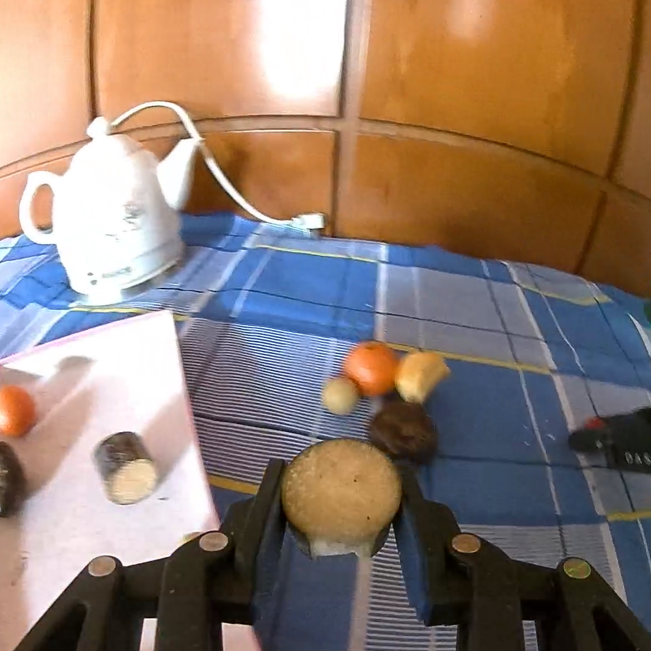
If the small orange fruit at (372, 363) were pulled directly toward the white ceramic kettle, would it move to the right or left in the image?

Left

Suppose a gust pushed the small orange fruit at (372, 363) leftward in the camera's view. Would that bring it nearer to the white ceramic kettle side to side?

Yes

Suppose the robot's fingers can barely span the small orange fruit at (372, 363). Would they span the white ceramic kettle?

No

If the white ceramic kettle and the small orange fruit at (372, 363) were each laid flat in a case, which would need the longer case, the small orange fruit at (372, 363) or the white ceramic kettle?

The white ceramic kettle

